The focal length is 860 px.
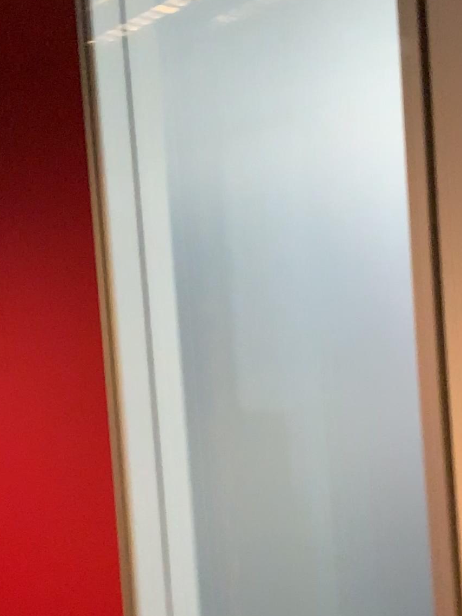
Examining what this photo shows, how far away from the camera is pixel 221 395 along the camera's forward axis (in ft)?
3.42

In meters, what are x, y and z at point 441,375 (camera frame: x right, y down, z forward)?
(0.16, 0.05, 0.66)

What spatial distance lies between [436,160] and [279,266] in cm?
31

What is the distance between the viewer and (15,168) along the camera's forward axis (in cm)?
114

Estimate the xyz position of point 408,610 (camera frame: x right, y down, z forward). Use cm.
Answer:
(15, 25, 70)

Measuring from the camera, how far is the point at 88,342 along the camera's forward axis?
1044 millimetres

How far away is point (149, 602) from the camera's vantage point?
1.02m

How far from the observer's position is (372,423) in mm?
774

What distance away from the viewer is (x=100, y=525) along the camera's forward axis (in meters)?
1.04

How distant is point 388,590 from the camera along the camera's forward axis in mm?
777

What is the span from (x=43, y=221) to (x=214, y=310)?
0.25 m

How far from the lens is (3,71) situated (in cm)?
115

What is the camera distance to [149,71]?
104 cm

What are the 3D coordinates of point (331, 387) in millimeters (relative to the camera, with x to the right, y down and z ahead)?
(100, 79, 857)

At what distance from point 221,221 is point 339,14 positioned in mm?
326

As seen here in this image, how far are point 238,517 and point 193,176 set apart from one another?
416 millimetres
